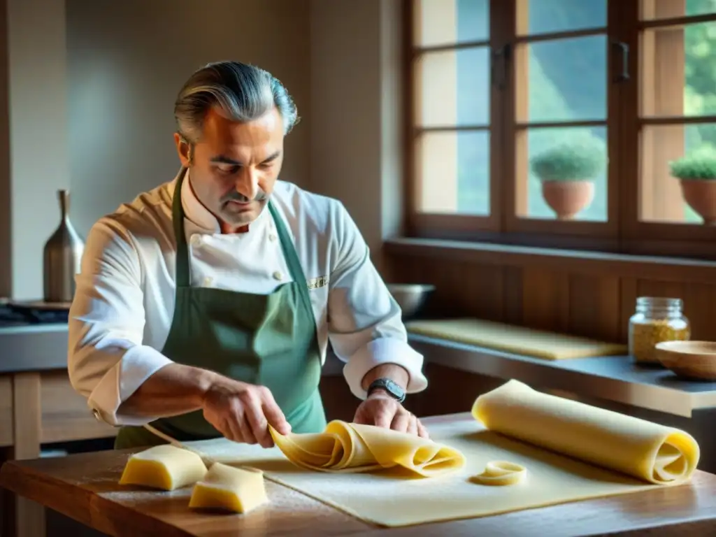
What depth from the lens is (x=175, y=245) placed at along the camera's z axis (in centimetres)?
237

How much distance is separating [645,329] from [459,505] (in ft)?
4.47

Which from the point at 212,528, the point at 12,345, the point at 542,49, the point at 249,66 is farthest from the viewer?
the point at 542,49

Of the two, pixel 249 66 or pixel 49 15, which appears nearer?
pixel 249 66

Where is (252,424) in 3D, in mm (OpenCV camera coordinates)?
(-170, 252, 1879)

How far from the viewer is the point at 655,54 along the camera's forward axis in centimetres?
327

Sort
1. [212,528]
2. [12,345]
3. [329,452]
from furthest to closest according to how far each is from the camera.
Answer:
[12,345] > [329,452] > [212,528]

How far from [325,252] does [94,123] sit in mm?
1736

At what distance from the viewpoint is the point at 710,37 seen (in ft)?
10.2

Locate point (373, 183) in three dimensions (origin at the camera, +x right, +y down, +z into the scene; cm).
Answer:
(5, -30, 409)

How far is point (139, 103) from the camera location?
159 inches

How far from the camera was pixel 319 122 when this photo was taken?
4316 millimetres

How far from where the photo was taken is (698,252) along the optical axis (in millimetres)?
3127

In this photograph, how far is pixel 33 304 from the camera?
346cm

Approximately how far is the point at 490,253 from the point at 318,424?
129 cm

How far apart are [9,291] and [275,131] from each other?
5.93ft

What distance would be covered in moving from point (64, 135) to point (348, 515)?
2.48m

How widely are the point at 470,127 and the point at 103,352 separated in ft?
6.89

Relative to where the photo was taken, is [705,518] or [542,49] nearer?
[705,518]

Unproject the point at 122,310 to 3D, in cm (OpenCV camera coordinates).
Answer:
(-44, 8, 215)

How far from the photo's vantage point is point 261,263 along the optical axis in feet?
7.91

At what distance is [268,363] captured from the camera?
2.40 meters

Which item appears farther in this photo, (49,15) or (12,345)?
(49,15)
